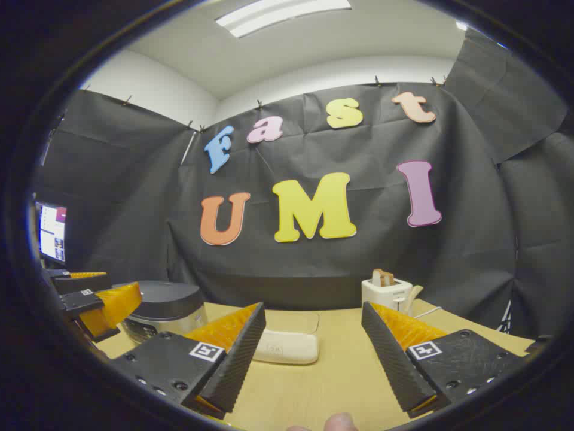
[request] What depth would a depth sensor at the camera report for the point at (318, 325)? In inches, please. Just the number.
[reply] 22.8
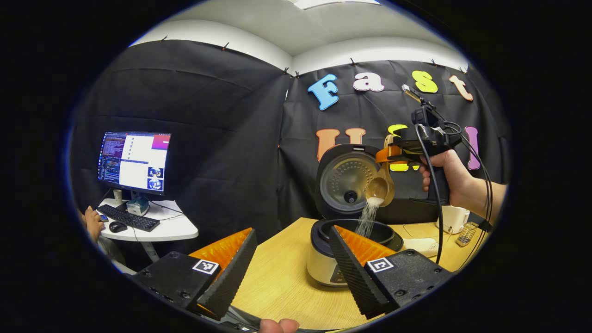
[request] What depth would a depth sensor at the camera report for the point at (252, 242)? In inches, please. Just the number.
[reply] 4.8
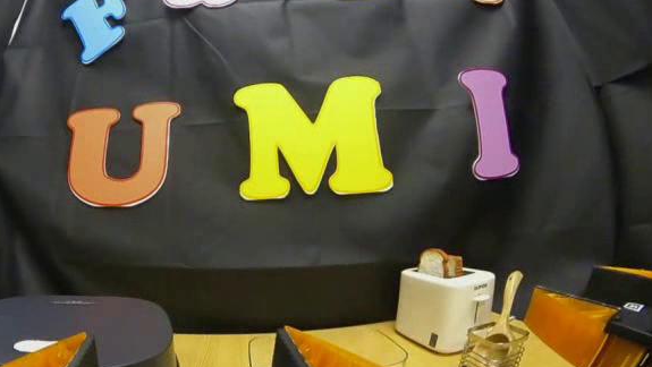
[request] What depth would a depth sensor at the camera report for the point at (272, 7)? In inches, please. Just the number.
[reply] 31.7
